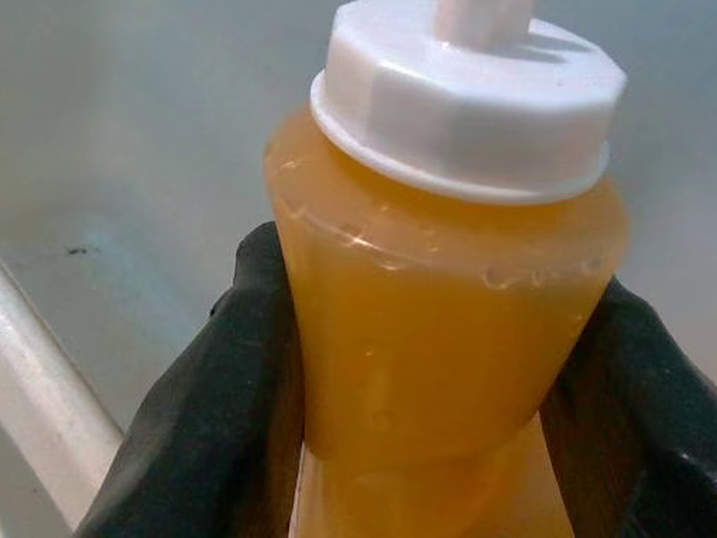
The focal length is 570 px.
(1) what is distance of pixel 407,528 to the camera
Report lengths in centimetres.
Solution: around 9.2 cm
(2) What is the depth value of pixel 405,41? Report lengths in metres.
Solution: around 0.060 m
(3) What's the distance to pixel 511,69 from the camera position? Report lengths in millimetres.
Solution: around 59 mm
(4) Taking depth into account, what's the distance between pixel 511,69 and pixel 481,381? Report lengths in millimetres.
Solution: around 35 mm
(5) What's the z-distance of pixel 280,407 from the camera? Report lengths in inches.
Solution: around 2.5 in
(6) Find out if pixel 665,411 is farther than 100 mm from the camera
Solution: no
